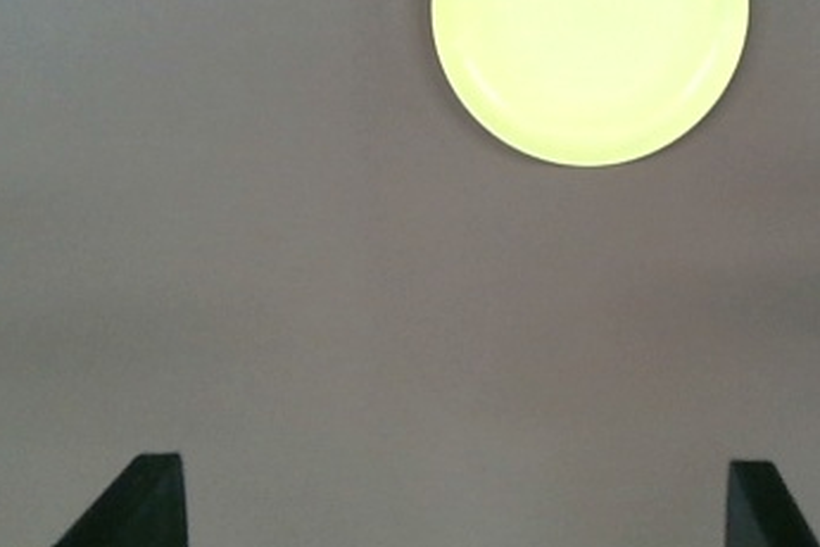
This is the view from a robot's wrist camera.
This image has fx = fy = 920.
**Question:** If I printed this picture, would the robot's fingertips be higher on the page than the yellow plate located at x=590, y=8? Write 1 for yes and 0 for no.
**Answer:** 0

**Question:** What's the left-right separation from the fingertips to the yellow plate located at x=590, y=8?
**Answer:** 0.052 metres to the right

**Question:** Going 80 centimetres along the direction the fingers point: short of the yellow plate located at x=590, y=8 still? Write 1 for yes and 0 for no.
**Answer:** 0

